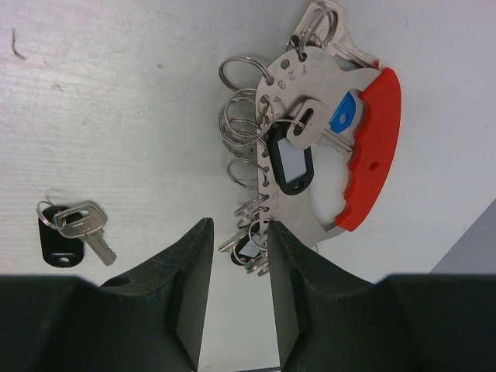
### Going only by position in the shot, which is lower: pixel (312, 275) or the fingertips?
In the shot, pixel (312, 275) appears lower than the fingertips.

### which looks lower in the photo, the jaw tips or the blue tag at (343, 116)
In the photo, the jaw tips appear lower than the blue tag at (343, 116).

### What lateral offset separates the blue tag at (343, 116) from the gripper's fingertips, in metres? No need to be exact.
0.06 metres right to line up with the blue tag at (343, 116).

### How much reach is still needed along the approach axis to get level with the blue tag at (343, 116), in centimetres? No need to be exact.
Around 5 centimetres to go.

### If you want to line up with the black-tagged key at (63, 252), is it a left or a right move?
It's left for the black-tagged key at (63, 252).

